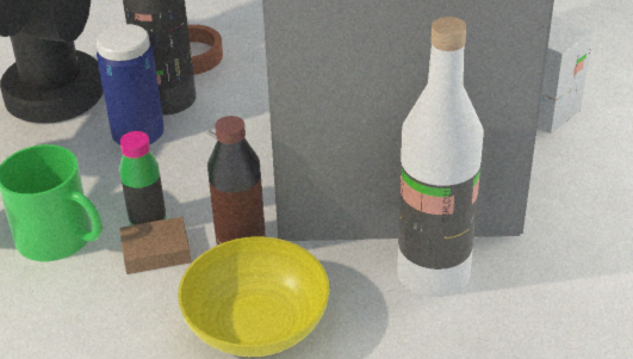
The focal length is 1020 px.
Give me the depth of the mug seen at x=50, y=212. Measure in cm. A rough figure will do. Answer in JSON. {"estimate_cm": 107}
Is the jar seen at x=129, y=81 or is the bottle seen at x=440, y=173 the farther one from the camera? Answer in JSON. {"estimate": "jar"}
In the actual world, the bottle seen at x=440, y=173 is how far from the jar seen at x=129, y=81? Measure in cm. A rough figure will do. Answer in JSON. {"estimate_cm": 43}
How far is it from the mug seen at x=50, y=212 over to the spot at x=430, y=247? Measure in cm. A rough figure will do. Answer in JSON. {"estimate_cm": 40}
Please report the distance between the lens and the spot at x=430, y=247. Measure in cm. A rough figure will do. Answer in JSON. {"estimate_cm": 102}
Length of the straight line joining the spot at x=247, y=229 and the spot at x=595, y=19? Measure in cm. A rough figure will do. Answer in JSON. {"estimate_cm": 67}
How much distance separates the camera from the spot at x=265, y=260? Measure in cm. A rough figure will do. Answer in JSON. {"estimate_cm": 107}
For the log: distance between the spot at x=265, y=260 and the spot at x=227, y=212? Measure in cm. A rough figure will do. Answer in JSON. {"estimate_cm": 6}
